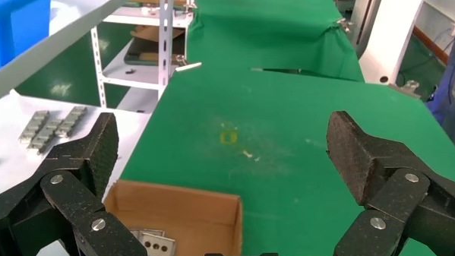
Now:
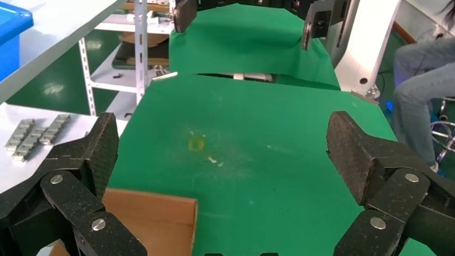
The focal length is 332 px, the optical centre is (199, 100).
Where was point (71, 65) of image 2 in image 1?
[80, 60]
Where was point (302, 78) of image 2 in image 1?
[326, 73]
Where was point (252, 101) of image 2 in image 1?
[284, 93]
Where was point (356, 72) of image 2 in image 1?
[377, 70]
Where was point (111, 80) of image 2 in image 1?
[123, 75]
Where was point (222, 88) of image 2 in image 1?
[250, 79]
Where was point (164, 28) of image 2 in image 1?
[180, 21]
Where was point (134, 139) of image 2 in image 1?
[161, 131]
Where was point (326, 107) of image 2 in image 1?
[362, 101]
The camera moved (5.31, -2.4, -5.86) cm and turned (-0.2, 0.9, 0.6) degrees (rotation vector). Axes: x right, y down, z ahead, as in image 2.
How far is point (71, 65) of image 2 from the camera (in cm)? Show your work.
Same point in image 1: (80, 60)
Lens distortion: small
Without the rotation = (80, 60) rotated by (0.2, -0.9, -0.6) degrees = (74, 60)
Shift in y = 60 - 65 = -5 px, too small to triangulate
Depth by eye ≈ 253.3 cm
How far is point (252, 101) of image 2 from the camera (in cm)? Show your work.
Same point in image 1: (284, 93)
Lens distortion: small
Without the rotation = (284, 93) rotated by (0.2, -0.9, -0.6) degrees = (278, 91)
Shift in x = 278 - 252 = 26 px
Pixels from centre = 278 - 199 = 79 px
Depth = (focal length * move right - pixels from centre * move ahead) / shift = (332 * 5.31 - 79 * (-5.86)) / 26 = (1762.92 - (-462.94)) / 26 = 2225.86 / 26 = 85.6 cm
